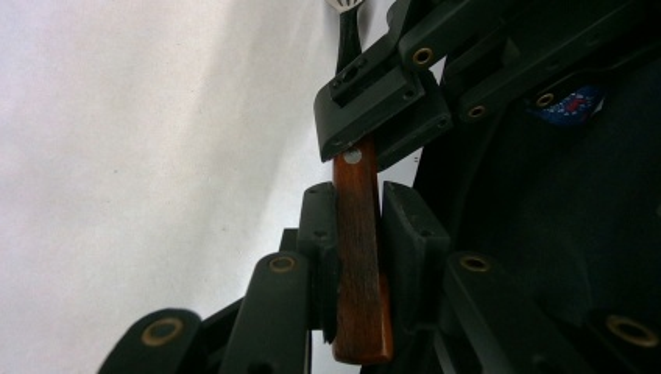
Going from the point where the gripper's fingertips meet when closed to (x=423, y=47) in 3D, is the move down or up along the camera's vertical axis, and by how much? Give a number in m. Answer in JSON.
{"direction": "up", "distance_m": 0.043}

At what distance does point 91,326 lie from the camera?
0.502ft

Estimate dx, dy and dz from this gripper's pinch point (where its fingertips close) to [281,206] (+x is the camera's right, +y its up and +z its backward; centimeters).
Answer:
(-3.4, -0.2, -5.7)

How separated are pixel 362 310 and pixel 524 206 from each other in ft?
0.604

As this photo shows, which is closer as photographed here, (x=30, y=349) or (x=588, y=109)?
(x=30, y=349)

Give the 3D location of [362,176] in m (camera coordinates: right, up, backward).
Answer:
(0.009, 0.003, -0.092)

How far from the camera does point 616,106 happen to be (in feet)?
0.662

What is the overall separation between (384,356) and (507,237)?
17.9cm

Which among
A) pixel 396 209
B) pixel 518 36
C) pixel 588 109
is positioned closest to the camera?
pixel 396 209

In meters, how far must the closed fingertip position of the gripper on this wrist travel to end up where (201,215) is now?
0.088

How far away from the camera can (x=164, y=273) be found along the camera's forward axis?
6.29 inches

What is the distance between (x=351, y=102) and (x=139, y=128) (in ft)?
0.384

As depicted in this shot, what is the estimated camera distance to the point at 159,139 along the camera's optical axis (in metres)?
0.161

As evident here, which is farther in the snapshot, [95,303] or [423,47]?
[95,303]

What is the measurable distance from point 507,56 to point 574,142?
0.145 meters

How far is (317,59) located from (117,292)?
0.487 ft

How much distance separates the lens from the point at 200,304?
0.532 feet

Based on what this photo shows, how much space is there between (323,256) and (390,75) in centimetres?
5.5

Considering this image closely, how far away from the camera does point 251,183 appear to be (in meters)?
0.168

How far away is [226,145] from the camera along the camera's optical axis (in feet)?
0.546

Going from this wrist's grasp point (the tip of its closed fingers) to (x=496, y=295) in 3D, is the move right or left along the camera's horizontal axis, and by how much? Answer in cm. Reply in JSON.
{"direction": "right", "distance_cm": 1.7}

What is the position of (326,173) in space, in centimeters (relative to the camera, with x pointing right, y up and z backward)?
(-0.2, 0.7, -17.5)

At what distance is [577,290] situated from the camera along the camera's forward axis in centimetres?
20.9

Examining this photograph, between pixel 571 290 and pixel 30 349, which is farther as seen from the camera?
pixel 571 290

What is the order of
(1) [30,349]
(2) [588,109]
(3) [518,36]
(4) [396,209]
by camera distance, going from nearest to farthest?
(4) [396,209] < (3) [518,36] < (1) [30,349] < (2) [588,109]

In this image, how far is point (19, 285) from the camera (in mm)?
148

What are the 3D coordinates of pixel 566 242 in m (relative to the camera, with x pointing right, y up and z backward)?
(0.148, -0.035, -0.211)
